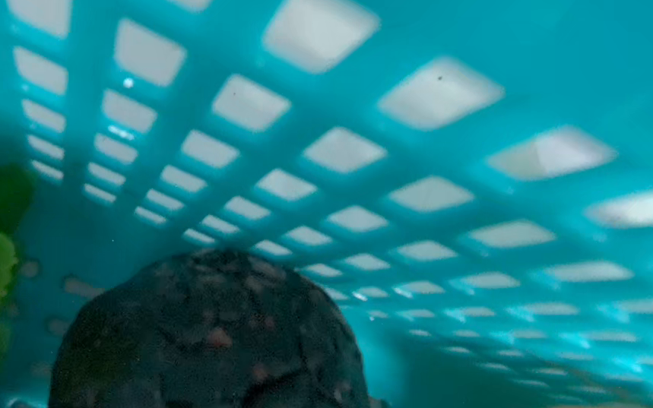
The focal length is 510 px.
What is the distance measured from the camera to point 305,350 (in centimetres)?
7.3

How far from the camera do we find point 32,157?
0.066 metres

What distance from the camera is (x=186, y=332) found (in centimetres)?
6.8

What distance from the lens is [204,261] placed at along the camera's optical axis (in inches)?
3.00

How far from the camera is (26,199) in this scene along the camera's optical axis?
71 mm

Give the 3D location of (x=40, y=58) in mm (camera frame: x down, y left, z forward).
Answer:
(-14, 30, 48)

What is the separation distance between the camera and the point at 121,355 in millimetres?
66

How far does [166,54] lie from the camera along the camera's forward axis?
1.81 inches

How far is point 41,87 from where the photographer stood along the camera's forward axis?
0.173 ft

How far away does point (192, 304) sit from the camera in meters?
0.070
